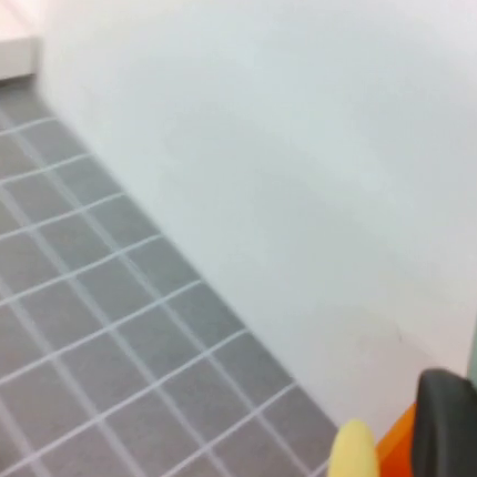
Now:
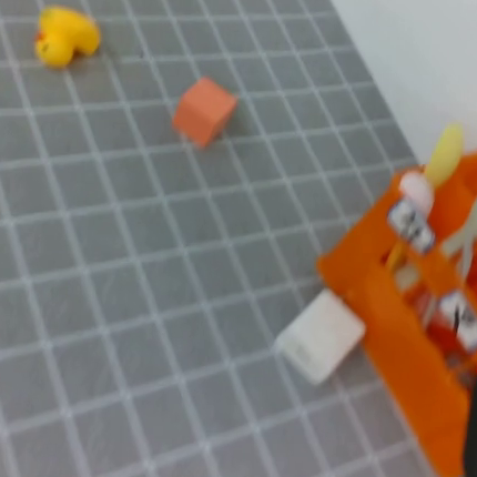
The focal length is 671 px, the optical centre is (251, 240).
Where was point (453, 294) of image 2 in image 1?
out of view
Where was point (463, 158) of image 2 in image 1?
[373, 460]
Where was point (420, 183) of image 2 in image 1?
out of view
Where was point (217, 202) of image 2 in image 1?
out of view
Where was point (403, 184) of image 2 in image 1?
out of view
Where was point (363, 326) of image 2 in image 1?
out of view
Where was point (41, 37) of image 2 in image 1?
out of view
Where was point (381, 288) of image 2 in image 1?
out of view
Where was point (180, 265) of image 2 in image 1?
out of view
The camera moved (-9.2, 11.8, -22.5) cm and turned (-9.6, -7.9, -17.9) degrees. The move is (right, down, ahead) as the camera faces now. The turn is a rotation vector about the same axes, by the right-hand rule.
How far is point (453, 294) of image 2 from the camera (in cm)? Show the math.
Match in image 1: out of view, so can't triangulate
Estimated depth ~ 44.0 cm
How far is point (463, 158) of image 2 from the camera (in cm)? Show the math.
Match in image 1: (373, 460)
Lens distortion: small
With the camera's turn undone = (373, 460) rotated by (9.6, 7.9, 17.9) degrees = (406, 387)
Shift in y = 387 - 158 = 229 px
Pixels from centre = 387 - 240 = 147 px
Depth = (focal length * move down - pixels from centre * move ahead) / shift = (671 * 11.8 - 147 * (-22.5)) / 229 = (7917.8 - (-3307.5)) / 229 = 11225.3 / 229 = 49.0 cm
